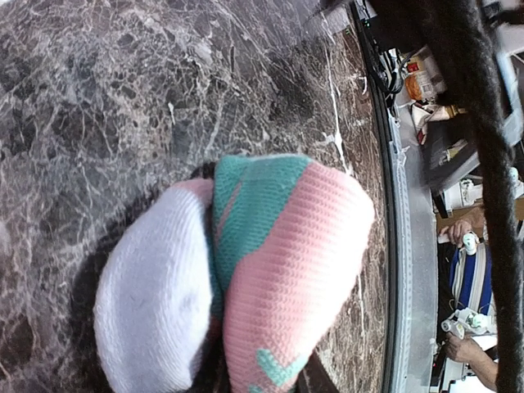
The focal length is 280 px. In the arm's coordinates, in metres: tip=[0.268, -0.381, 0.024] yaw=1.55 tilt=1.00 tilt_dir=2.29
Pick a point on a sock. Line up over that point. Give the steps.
Sock: at (153, 294)
Going straight down, the gripper lands at: (233, 338)
Gap right in the image ≈ -0.046 m
Gap up in the image ≈ 0.026 m
Image right, in the arm's axes = (cos(yaw), sin(yaw)) = (cos(1.55), sin(1.55)) = (0.021, 1.000)
Image up, in the arm's axes = (-sin(yaw), cos(yaw)) = (-1.000, 0.021)
Move = gap right × image right + gap up × image up = -0.046 × (0.021, 1.000) + 0.026 × (-1.000, 0.021) = (-0.027, -0.045) m
Goal = tip + move = (0.268, -0.381) + (-0.027, -0.045) = (0.241, -0.426) m
Distance to move = √((-0.027)² + (-0.045)²) = 0.052 m
Lined up to begin with (within 0.02 m)? 0.052 ≥ 0.02, so no
